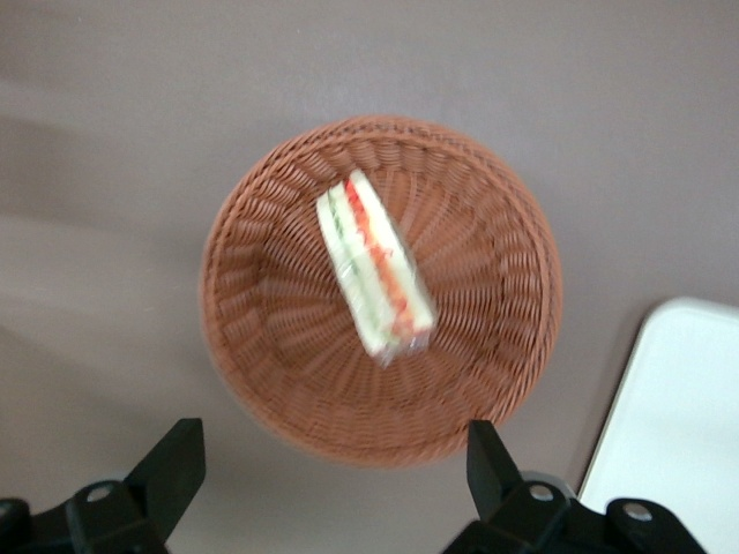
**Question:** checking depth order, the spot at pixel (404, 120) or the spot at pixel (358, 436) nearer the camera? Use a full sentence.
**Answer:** Of the spot at pixel (404, 120) and the spot at pixel (358, 436), the shallower in depth is the spot at pixel (404, 120).

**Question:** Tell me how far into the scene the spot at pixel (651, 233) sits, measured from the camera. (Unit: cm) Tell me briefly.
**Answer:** The spot at pixel (651, 233) sits 40.0 cm from the camera.

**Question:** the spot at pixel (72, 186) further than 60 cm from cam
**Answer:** no

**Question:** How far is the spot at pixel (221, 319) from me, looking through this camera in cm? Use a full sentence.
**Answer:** The camera sees the spot at pixel (221, 319) at a depth of 37.7 cm.

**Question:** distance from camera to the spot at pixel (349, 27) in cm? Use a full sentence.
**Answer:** In camera coordinates, the spot at pixel (349, 27) has a depth of 37.1 cm.

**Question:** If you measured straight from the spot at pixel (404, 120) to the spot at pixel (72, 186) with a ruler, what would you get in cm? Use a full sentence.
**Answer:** distance from the spot at pixel (404, 120) to the spot at pixel (72, 186) is roughly 30.8 cm

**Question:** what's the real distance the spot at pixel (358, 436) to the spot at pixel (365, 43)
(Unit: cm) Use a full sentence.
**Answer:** The spot at pixel (358, 436) and the spot at pixel (365, 43) are 34.3 cm apart.

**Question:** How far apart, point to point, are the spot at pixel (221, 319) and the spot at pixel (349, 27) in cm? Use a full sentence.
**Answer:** Going straight from the spot at pixel (221, 319) to the spot at pixel (349, 27) covers 26.7 cm.

